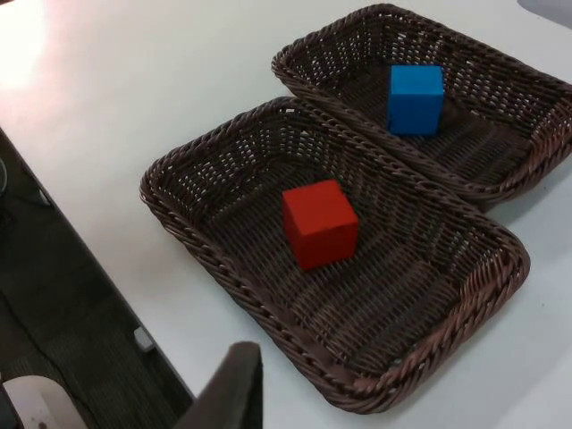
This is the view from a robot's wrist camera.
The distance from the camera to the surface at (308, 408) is 15.6 inches.
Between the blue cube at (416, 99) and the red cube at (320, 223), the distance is 7.4 inches.
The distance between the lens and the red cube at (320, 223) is 16.9 inches.
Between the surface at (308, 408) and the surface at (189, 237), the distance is 6.3 inches.
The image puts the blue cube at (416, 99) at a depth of 20.9 inches.
